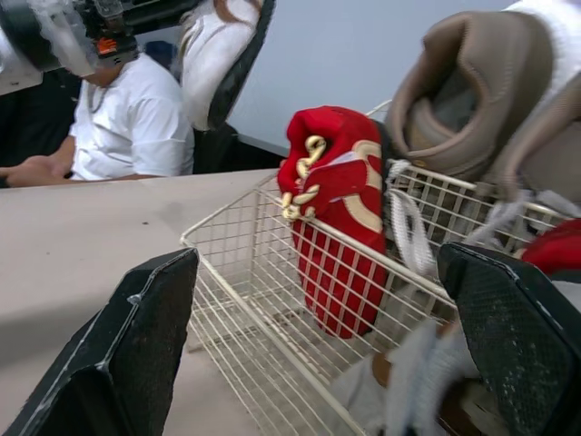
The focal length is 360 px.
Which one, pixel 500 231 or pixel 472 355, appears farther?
pixel 500 231

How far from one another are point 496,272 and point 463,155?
16.5 cm

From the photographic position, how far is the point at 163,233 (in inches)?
19.09

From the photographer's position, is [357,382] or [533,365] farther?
[357,382]

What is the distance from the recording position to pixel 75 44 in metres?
0.228

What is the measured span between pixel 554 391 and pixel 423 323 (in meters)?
0.056

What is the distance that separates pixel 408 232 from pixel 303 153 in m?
0.087

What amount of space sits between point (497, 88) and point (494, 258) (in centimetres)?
15.9

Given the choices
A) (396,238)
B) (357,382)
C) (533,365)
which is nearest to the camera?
(533,365)

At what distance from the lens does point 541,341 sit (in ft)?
0.208

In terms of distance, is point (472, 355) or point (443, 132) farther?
point (443, 132)

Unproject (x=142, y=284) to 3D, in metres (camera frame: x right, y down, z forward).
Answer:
(-0.030, 0.013, 0.073)

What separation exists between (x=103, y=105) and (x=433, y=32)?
918 millimetres

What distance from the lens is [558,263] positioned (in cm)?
13.6

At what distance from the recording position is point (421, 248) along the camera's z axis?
0.715 feet

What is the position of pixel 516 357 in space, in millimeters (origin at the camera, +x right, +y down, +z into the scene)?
(45, 27, 70)

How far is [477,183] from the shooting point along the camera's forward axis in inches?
8.52

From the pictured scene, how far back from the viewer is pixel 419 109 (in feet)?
0.803

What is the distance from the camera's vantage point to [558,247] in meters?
0.140

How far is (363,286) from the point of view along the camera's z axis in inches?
8.74

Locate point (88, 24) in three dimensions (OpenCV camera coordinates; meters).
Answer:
(-0.129, -0.126, 0.226)

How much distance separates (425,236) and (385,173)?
0.159 ft

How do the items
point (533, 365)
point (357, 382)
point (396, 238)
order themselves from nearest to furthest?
1. point (533, 365)
2. point (357, 382)
3. point (396, 238)
